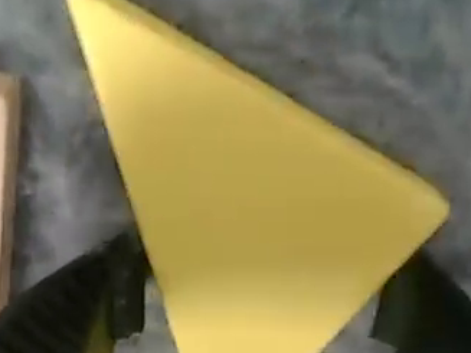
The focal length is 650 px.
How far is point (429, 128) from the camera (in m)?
0.103
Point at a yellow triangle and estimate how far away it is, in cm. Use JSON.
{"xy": [274, 219], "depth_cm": 10.2}
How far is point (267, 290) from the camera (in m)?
0.107
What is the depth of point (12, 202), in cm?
10.6
